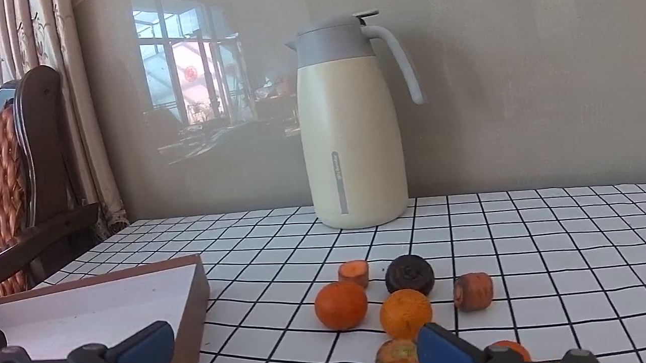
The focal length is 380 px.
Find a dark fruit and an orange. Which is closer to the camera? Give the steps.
Dark fruit: at (408, 272), depth ≈ 30.7 cm
Orange: at (405, 311), depth ≈ 25.2 cm
Compare the depths: 25.2 < 30.7
Closer: orange
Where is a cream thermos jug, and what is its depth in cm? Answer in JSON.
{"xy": [349, 126], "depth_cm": 43.1}
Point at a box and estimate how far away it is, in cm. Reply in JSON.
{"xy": [52, 320], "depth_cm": 38.6}
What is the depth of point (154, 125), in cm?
68.9
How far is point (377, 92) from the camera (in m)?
0.426
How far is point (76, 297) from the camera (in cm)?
38.3
